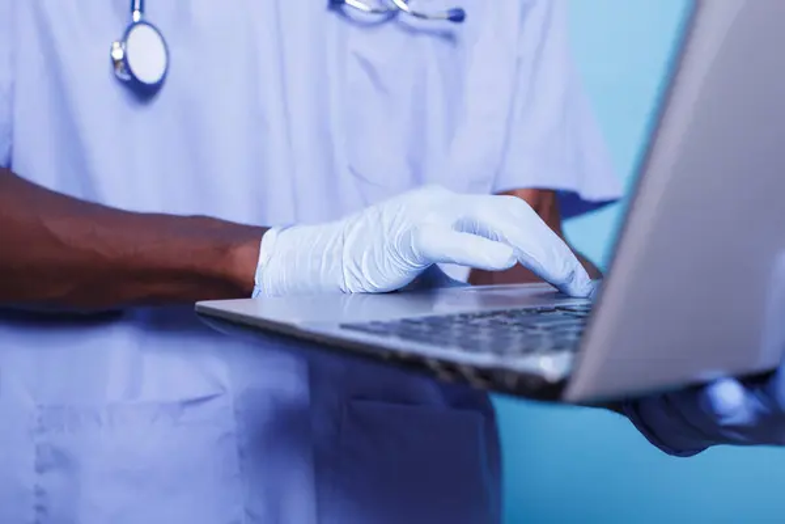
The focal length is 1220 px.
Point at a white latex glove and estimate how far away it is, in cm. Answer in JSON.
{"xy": [416, 246], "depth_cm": 82.5}
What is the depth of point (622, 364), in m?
0.548
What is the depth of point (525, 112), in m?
1.117
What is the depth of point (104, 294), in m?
0.876
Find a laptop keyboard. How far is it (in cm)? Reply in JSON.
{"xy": [491, 330], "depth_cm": 64.4}
